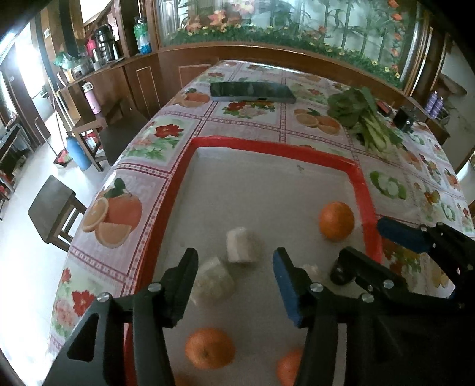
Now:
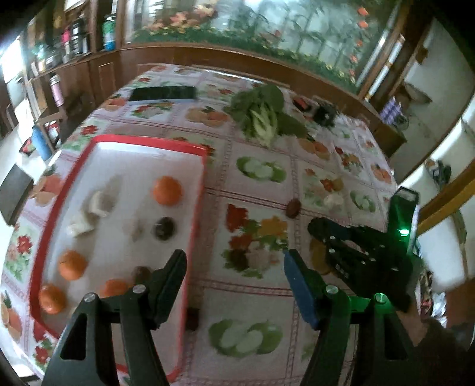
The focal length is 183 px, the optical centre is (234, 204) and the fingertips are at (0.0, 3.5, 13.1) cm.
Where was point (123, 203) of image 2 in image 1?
[270, 242]
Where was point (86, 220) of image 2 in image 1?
[224, 274]
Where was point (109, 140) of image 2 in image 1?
[217, 145]
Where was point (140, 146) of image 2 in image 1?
[266, 155]
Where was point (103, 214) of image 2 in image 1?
[250, 263]
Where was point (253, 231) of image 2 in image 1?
[401, 255]
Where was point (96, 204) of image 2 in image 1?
[238, 249]
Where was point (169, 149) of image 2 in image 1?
[309, 161]
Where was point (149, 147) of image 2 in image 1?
[279, 156]
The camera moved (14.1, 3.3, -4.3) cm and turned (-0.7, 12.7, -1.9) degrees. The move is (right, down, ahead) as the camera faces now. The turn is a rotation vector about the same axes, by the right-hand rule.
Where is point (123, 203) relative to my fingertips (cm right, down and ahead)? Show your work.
Same point in image 1: (270, 242)
Lens distortion: too large to triangulate
Depth by eye ~ 20.5 cm
Right of the camera ~ -14.5 cm
Down from the camera ~ -0.1 cm
Offset = (right, down, depth) - fingertips = (-14.5, -0.1, 20.5) - (0.0, 3.5, 13.1) = (-14.5, -3.6, 7.4) cm
Between the fingers? no
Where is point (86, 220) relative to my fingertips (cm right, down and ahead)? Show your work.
Same point in image 1: (224, 274)
Lens distortion: too large to triangulate
Depth by eye ~ 16.2 cm
Right of the camera ~ -17.4 cm
Down from the camera ~ 1.9 cm
Offset = (right, down, depth) - fingertips = (-17.4, 1.9, 16.2) - (0.0, 3.5, 13.1) = (-17.4, -1.6, 3.1) cm
Between the fingers? no
